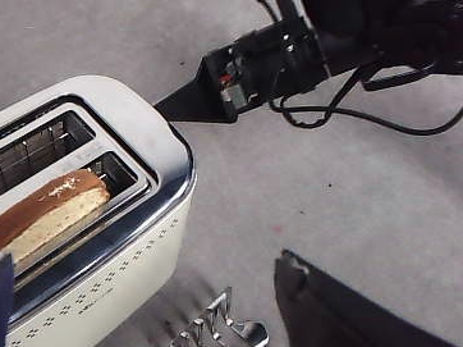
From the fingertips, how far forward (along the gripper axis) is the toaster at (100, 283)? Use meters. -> 0.245 meters
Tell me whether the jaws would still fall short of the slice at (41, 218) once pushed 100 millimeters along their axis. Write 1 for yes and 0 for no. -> 1
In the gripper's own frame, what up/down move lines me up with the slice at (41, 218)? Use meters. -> 0.094 meters down
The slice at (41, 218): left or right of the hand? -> left
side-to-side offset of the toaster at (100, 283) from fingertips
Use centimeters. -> 3.3 centimeters to the left
